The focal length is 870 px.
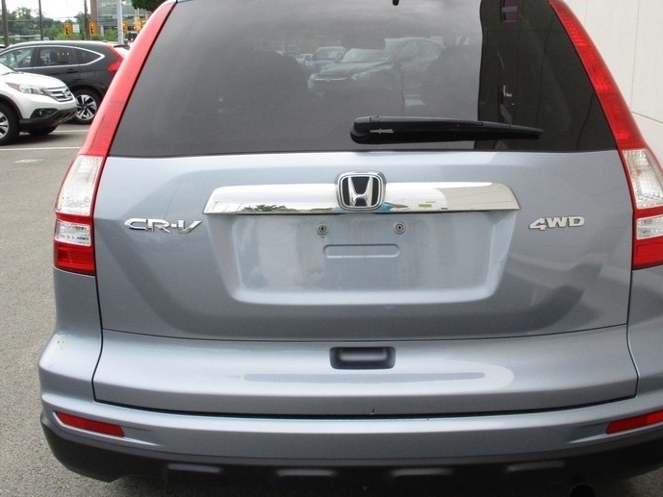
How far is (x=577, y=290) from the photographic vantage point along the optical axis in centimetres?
240

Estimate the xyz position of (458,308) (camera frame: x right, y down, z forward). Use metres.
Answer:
(0.35, 0.16, 2.37)

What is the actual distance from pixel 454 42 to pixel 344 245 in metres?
0.77

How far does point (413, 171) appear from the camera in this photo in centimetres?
236

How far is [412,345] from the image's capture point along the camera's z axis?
240 cm

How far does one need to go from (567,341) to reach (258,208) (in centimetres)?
93

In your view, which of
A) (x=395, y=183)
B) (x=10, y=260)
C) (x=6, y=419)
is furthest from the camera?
(x=10, y=260)

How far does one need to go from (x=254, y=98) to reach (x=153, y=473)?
1103 millimetres

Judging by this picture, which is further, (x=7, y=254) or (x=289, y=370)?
(x=7, y=254)

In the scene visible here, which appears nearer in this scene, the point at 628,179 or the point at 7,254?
the point at 628,179

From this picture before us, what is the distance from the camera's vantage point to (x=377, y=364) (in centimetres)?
239

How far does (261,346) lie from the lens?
2.41 metres

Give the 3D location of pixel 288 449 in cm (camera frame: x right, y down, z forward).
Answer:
(-11, 53, 232)

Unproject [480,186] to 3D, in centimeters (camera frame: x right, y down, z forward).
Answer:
(40, -17, 234)

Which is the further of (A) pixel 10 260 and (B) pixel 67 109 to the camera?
(B) pixel 67 109

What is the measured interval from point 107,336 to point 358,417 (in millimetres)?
757

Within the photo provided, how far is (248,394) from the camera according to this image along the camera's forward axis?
2331 millimetres

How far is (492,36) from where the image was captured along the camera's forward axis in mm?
2674

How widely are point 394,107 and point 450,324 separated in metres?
0.64

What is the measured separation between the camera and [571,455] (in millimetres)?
2363

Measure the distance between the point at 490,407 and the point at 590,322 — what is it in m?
0.39

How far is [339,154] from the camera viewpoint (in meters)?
2.40

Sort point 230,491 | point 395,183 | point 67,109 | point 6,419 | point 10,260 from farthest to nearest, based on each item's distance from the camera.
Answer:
1. point 67,109
2. point 10,260
3. point 6,419
4. point 230,491
5. point 395,183
